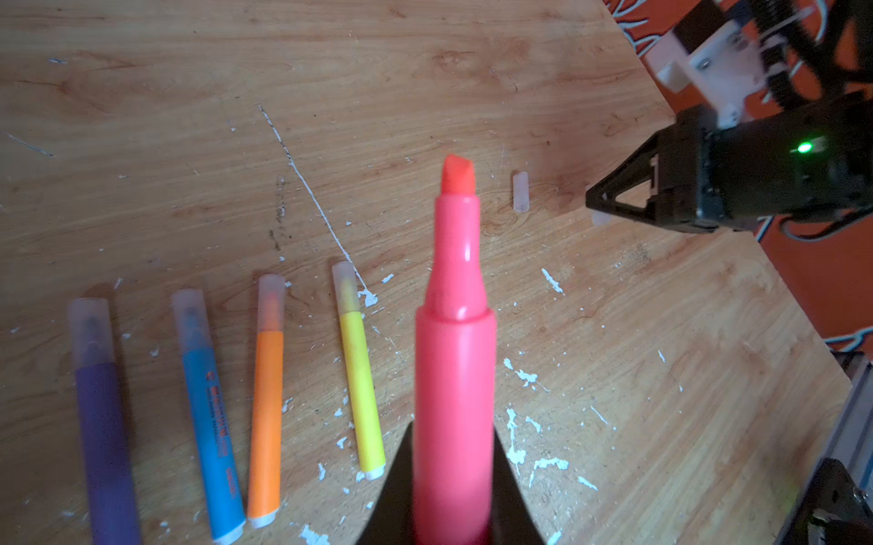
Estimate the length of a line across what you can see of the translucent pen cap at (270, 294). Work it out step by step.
Physical size ≈ 3.5 cm
Edges: (269, 330), (272, 274)
Size in the image = √((272 − 269)² + (330 − 274)²) = 56 px
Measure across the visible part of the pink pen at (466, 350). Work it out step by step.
Physical size ≈ 1.4 cm
Edges: (415, 349), (495, 351)
Size in the image = √((495 − 415)² + (351 − 349)²) = 80 px
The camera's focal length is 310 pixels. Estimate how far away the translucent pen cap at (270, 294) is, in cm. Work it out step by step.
Depth = focal length × physical size / size in the image = 310 × 3.5 / 56 = 19.4 cm
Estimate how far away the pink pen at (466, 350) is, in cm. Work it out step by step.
Depth = focal length × physical size / size in the image = 310 × 1.4 / 80 = 5.4 cm
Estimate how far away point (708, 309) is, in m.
0.362
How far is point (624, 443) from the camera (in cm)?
26.9
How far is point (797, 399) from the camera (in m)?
0.363
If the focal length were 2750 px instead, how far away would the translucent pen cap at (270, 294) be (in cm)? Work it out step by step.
Depth = focal length × physical size / size in the image = 2750 × 3.5 / 56 = 171.9 cm
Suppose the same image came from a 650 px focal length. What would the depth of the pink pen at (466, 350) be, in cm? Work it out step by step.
Depth = focal length × physical size / size in the image = 650 × 1.4 / 80 = 11.4 cm
